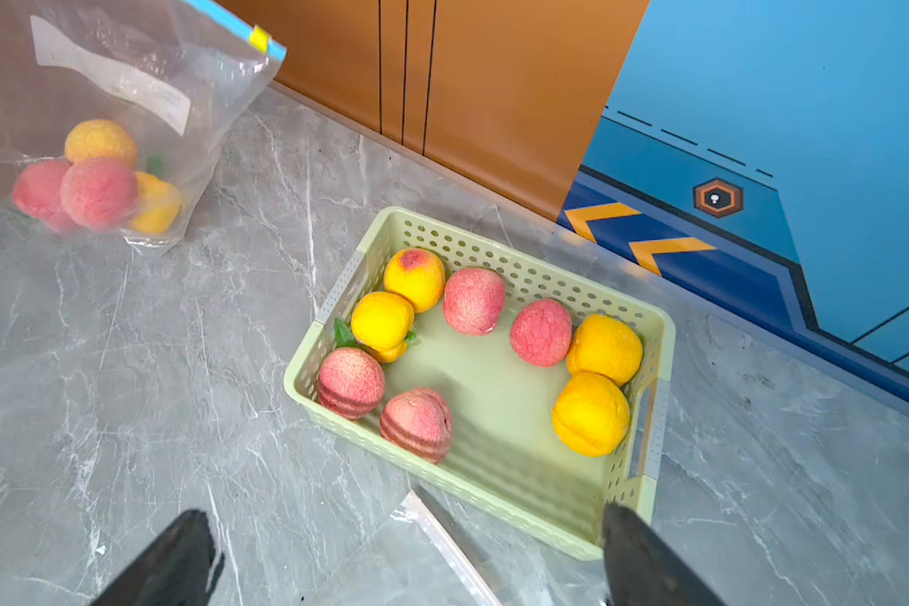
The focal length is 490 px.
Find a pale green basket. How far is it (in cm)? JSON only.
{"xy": [510, 468], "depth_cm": 44.4}
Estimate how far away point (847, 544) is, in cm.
42.4
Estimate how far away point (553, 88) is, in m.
0.510
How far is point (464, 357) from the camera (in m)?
0.500
